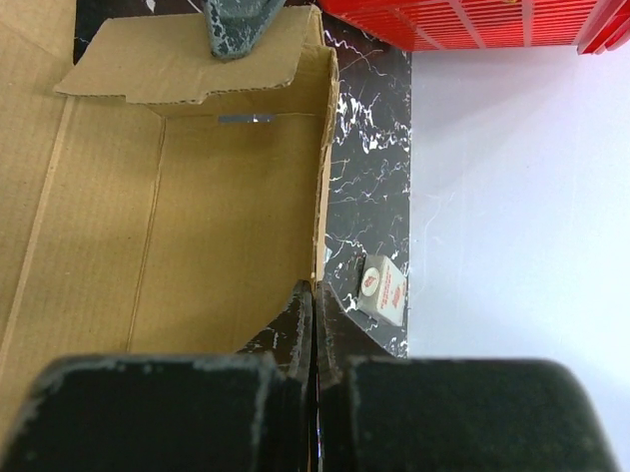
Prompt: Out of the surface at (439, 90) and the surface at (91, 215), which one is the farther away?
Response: the surface at (439, 90)

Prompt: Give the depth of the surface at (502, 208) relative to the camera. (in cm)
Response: about 59.1 cm

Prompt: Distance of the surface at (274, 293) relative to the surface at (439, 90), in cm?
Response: about 54.4 cm

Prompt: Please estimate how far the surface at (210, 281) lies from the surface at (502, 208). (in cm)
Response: about 53.0 cm

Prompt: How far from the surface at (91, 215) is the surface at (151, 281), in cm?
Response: about 4.1 cm

